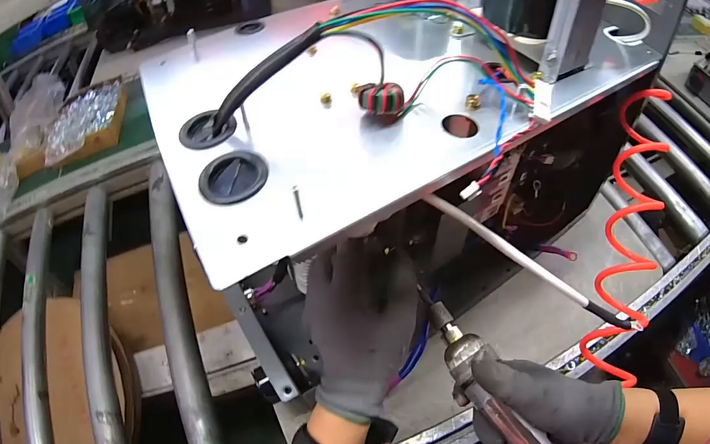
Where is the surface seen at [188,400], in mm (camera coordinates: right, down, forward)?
(-211, 222, 429)

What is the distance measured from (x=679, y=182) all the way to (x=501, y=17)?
2.486ft

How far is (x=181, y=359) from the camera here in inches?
18.40

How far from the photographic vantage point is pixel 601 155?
53.1 cm

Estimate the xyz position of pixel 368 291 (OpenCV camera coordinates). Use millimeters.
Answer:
(9, 51, 291)

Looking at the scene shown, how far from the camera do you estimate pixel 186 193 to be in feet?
0.703

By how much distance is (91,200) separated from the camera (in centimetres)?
63.7

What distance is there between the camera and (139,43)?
3.269ft

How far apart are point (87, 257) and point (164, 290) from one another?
0.188 m

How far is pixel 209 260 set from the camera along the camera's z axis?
0.185 metres

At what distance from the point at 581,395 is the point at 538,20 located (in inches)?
11.80

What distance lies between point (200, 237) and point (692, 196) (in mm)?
939

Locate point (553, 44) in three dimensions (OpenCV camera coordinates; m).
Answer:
(0.153, -0.138, 0.259)

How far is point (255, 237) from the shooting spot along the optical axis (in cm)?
19.3

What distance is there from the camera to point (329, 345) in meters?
0.297

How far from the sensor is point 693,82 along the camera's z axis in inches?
30.22
